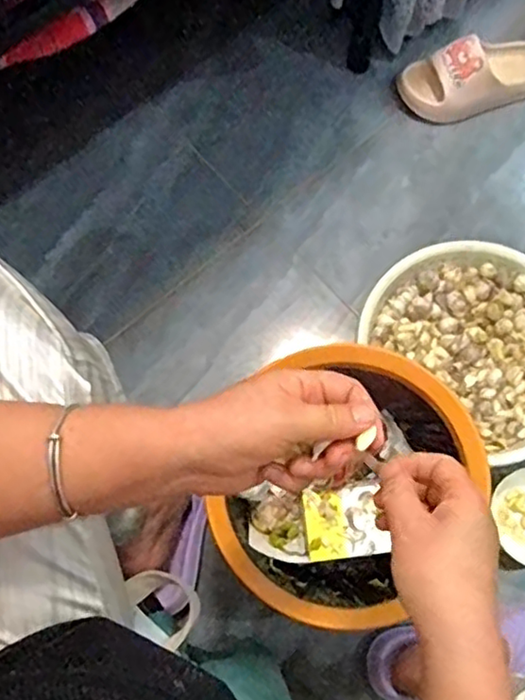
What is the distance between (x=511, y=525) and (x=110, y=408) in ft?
2.037

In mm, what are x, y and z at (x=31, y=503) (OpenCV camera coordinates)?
(-129, 86, 356)

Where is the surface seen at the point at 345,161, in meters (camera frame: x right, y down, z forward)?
(0.130, -0.292, 1.012)

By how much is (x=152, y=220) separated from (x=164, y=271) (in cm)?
8.3

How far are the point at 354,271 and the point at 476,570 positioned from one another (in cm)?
64.8

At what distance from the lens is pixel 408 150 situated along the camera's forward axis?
3.322 feet

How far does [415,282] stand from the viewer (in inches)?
33.22

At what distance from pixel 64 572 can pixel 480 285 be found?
2.076ft

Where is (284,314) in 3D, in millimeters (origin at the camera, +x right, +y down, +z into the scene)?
(33, -50, 934)

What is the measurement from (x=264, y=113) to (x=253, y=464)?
2.660ft

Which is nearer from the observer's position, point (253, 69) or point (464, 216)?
point (464, 216)

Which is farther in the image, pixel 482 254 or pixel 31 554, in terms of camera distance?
pixel 482 254

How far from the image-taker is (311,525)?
662 millimetres

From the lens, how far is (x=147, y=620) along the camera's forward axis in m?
0.541

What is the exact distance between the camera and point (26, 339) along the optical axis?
0.435 m

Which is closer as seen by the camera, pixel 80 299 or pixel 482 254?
pixel 482 254

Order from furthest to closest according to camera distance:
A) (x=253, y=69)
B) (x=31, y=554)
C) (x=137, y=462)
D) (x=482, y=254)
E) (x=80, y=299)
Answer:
(x=253, y=69) > (x=80, y=299) > (x=482, y=254) > (x=31, y=554) > (x=137, y=462)

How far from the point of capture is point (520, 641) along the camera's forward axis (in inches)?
28.35

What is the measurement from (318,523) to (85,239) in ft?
1.875

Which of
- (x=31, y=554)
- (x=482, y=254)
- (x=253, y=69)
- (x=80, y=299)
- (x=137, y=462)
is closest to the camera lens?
(x=137, y=462)

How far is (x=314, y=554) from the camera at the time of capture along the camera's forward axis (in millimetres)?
653

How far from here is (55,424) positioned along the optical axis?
0.368m

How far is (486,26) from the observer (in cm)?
109.4
